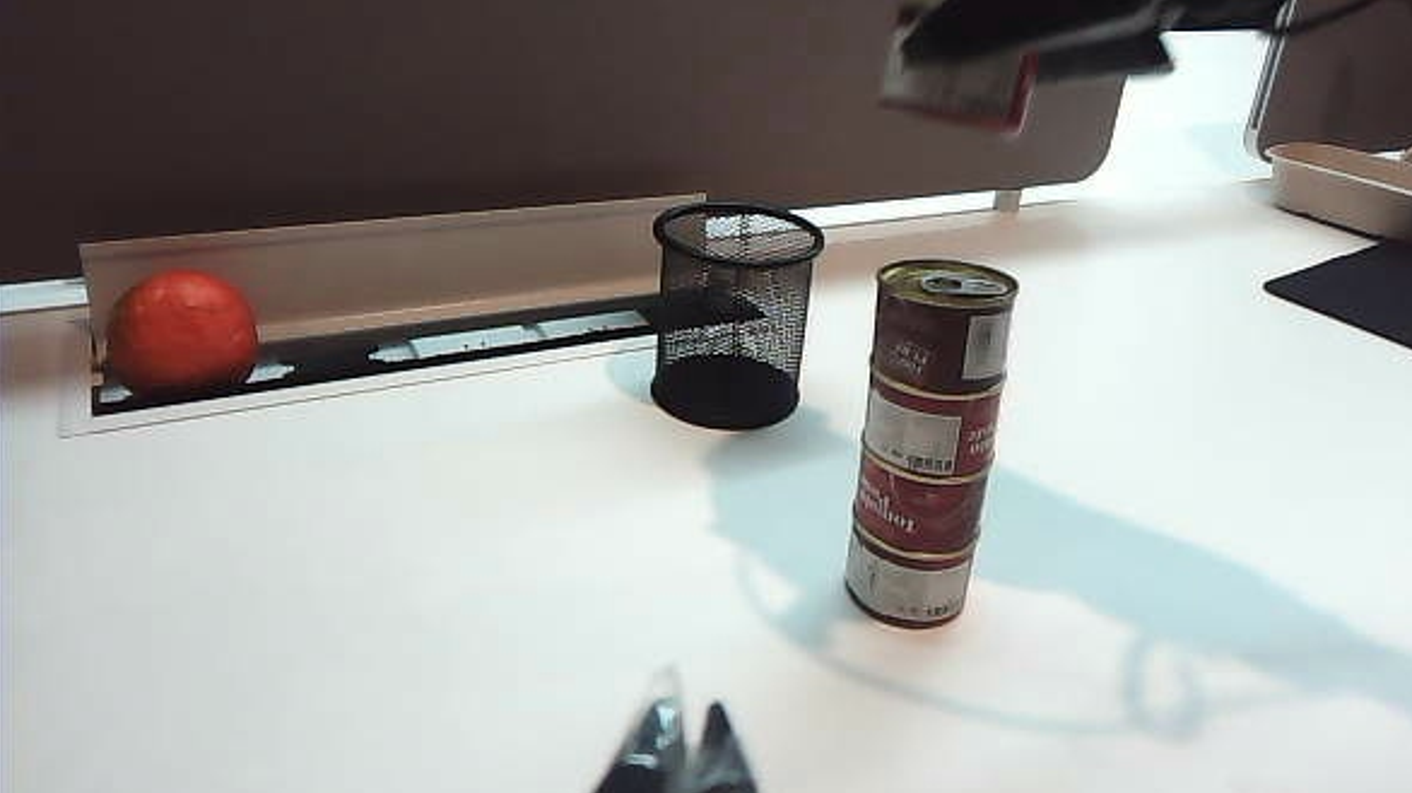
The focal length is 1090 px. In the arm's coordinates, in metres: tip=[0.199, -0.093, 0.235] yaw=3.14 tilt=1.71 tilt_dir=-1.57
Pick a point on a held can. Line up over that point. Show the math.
Held can: pixel (962, 90)
Spot straight below the gripper: below the image
Error right in the image ≈ 0.068 m
Error up in the image ≈ 0.302 m
Image right, in the arm's axes = (cos(yaw), sin(yaw)) = (cos(3.14), sin(3.14)) = (-1.000, 0.002)
Image up, in the arm's axes = (-sin(yaw), cos(yaw)) = (-0.002, -1.000)
Move = error right × image right + error up × image up = 0.068 × (-1.000, 0.002) + 0.302 × (-0.002, -1.000) = (-0.069, -0.302) m
Goal = tip + move = (0.199, -0.093) + (-0.069, -0.302) = (0.130, -0.395) m
Length of the move = √((-0.069)² + (-0.302)²) = 0.310 m
Lined up before moving (within 0.02 m)? 0.310 ≥ 0.02, so no
